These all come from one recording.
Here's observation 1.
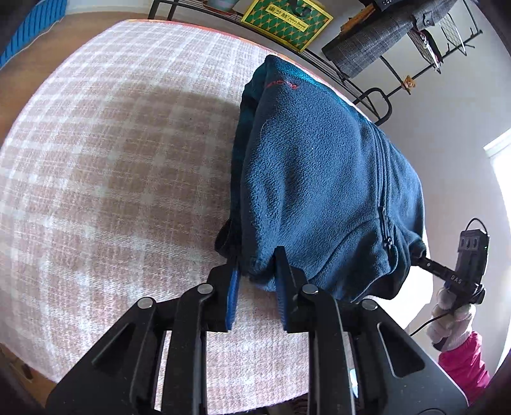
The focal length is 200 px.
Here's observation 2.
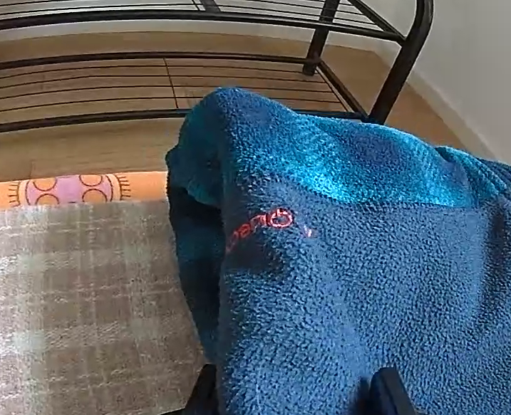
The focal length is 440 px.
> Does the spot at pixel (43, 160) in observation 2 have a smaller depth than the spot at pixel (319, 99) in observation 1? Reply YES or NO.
NO
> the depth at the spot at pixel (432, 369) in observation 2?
118 millimetres
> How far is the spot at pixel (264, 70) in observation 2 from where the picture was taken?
990 millimetres
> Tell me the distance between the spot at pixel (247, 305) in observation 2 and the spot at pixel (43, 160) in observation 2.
653 millimetres
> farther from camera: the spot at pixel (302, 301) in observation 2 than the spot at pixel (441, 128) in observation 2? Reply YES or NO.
NO
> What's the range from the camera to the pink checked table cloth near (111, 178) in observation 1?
142 millimetres
